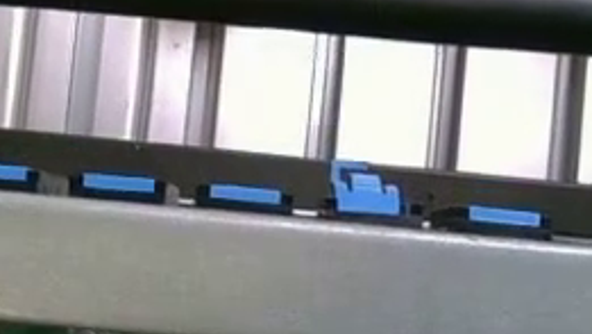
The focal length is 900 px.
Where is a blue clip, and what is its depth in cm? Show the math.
Location: (361, 194)
Edges: (334, 188), (398, 188)
Apparent size = 398 - 334 = 64 px
Actual size ≈ 1.1 cm
Depth = focal length · actual size / apparent size = 900 · 1.1 / 64 = 15.5 cm
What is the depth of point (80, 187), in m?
0.138
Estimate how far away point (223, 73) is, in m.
0.290
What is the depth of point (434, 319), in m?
0.117
